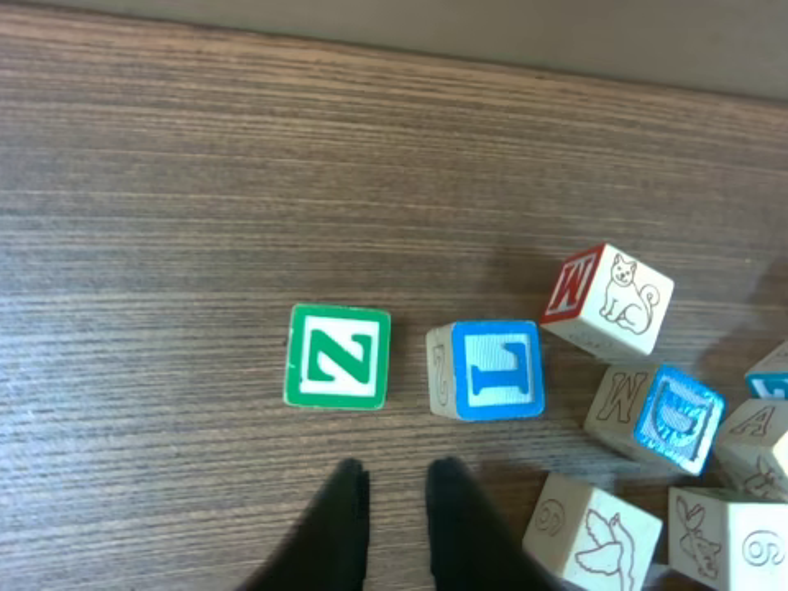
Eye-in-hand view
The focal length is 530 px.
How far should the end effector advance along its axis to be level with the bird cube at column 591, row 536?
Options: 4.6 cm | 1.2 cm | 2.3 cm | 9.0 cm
4.6 cm
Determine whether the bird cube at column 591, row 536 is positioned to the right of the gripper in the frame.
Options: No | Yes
Yes
